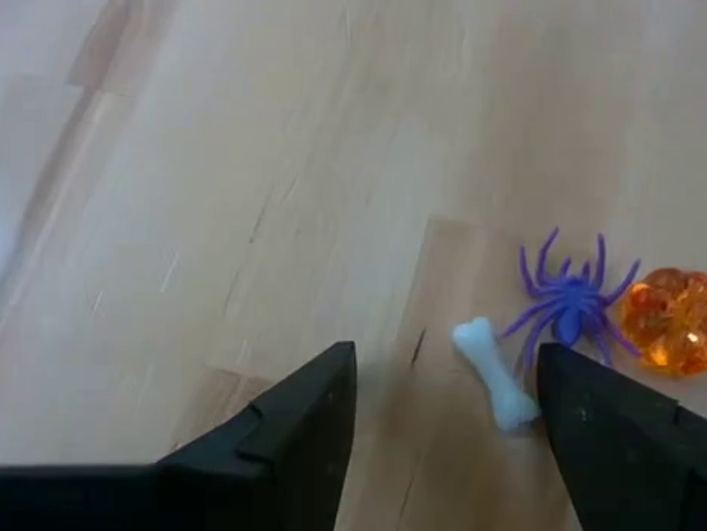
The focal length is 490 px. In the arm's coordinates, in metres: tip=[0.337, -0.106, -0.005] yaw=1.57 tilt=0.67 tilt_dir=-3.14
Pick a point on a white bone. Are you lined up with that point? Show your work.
White bone: pixel (494, 373)
Going straight down, the gripper lands at: (449, 365)
Offset right in the picture ≈ 0.010 m
Offset up in the picture ≈ -0.002 m
Picture right, in the arm's axes = (cos(yaw), sin(yaw)) = (cos(1.57), sin(1.57)) = (0.001, 1.000)
Picture up, in the arm's axes = (-sin(yaw), cos(yaw)) = (-1.000, 0.001)
Move = offset right · picture right + offset up · picture up = 0.010 · (0.001, 1.000) + (-0.002) · (-1.000, 0.001) = (0.002, 0.010) m
New position = tip + move = (0.337, -0.106) + (0.002, 0.010) = (0.339, -0.096) m
Length of the move = √(0.002² + 0.010²) = 0.010 m
Lined up (within 0.02 m)? 0.010 < 0.02, so yes
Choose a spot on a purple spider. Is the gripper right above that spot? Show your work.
Purple spider: pixel (570, 297)
Going straight down, the gripper lands at: (449, 365)
Offset right in the picture ≈ 0.028 m
Offset up in the picture ≈ 0.015 m
Picture right, in the arm's axes = (cos(yaw), sin(yaw)) = (cos(1.57), sin(1.57)) = (0.001, 1.000)
Picture up, in the arm's axes = (-sin(yaw), cos(yaw)) = (-1.000, 0.001)
Move = offset right · picture right + offset up · picture up = 0.028 · (0.001, 1.000) + 0.015 · (-1.000, 0.001) = (-0.015, 0.028) m
New position = tip + move = (0.337, -0.106) + (-0.015, 0.028) = (0.322, -0.078) m
Length of the move = √((-0.015)² + 0.028²) = 0.032 m
Lined up (within 0.02 m)? 0.032 ≥ 0.02, so no
